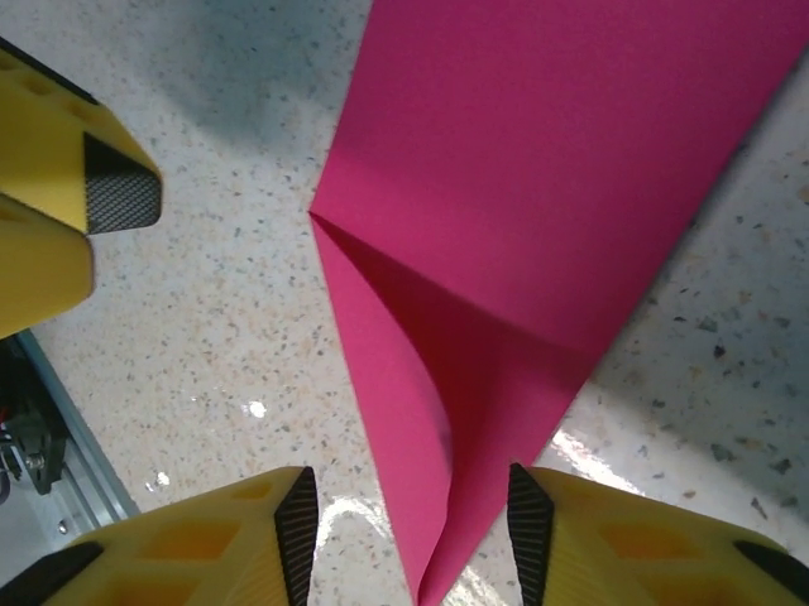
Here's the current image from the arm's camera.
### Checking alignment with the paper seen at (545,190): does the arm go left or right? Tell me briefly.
Right for the paper seen at (545,190).

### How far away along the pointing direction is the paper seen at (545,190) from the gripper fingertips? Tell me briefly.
That'd be 4.7 cm.

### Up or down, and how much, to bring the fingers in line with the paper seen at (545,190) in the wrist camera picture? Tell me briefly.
Go 4.6 cm up.

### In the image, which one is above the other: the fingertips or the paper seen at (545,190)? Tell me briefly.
In the image, the paper seen at (545,190) is above the fingertips.

